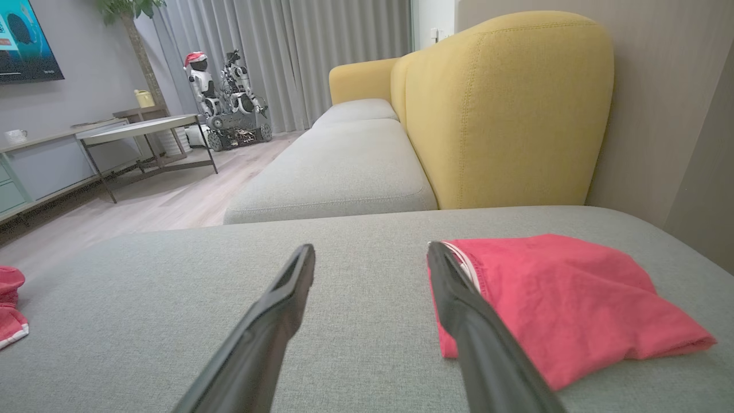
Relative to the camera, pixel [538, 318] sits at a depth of 9.5 inches.
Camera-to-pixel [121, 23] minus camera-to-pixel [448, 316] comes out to 107.5 inches.
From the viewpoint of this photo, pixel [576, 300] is 9.9 inches away.
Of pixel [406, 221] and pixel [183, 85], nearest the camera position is pixel [406, 221].
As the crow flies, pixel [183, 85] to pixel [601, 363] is 184.5 inches.
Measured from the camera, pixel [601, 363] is 8.3 inches away.
